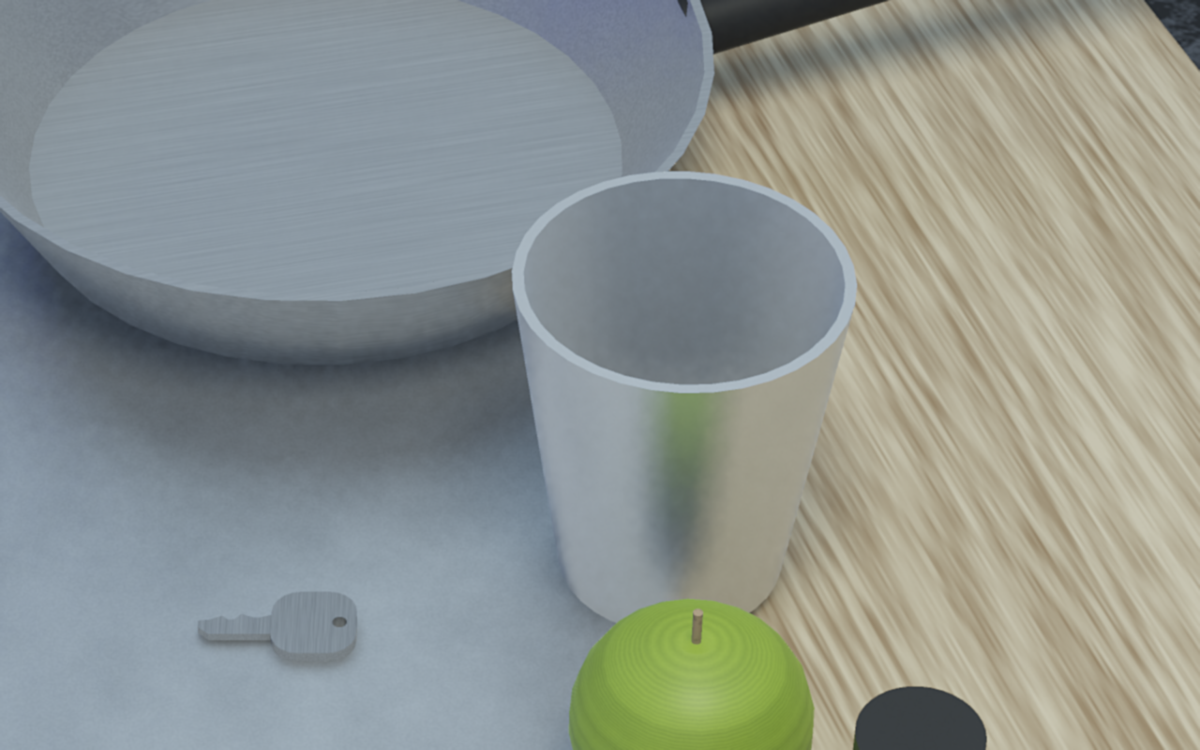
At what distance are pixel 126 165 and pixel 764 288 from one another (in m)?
0.244

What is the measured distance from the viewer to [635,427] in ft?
2.854

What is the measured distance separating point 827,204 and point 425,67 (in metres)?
0.142

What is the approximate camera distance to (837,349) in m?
0.881

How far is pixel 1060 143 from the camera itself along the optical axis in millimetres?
1106

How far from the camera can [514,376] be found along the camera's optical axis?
1.010 m

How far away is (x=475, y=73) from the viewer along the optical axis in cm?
111.5

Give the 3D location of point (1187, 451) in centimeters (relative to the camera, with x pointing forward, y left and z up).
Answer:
(99.7, -17.1, -2.2)

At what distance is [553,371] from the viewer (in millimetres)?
875

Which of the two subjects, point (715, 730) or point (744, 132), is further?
point (744, 132)

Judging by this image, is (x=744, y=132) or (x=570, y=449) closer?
(x=570, y=449)

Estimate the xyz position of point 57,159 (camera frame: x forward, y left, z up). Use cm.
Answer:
(107.5, 17.0, 6.7)

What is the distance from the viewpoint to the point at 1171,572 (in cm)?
96.0

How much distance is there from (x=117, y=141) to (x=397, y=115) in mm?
89

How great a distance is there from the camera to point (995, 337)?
1.033m

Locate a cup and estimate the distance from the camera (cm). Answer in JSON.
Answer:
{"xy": [682, 318], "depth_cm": 94.6}

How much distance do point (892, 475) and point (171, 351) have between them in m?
0.216

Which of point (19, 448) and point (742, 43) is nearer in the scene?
point (19, 448)
